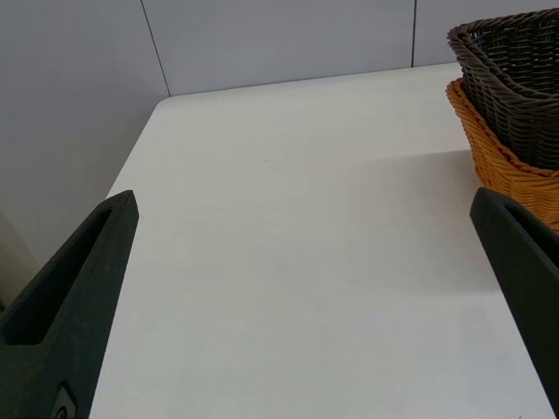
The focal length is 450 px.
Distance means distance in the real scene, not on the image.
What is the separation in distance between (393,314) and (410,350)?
34mm

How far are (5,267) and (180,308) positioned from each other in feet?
2.693

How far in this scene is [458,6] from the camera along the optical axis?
2.141ft

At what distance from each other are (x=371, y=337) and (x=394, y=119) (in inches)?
13.33

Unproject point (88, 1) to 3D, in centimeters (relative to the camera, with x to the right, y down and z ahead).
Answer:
(-27.3, -29.6, 63.8)

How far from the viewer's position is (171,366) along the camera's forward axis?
33.7 centimetres

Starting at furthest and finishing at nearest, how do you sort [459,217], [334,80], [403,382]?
[334,80] > [459,217] > [403,382]

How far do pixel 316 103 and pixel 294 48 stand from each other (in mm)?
105

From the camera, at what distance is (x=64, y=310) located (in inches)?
3.21

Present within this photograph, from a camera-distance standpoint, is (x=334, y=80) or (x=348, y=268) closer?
(x=348, y=268)

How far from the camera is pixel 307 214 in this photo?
457 millimetres

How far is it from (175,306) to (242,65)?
17.41 inches

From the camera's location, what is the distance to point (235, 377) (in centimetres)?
32.3

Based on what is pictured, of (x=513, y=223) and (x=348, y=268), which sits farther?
(x=348, y=268)

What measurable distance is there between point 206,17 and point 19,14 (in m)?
0.272

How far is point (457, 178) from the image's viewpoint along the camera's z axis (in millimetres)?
476

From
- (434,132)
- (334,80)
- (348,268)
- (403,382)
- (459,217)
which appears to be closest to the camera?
(403,382)

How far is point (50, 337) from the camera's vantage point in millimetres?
75

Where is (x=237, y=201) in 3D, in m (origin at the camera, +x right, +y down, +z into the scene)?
(-0.046, -0.009, 0.488)

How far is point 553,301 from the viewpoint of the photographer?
0.276 ft

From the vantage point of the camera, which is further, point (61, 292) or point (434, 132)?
point (434, 132)

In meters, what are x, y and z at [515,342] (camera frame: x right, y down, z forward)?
(0.171, 0.096, 0.319)

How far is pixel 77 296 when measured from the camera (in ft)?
0.276
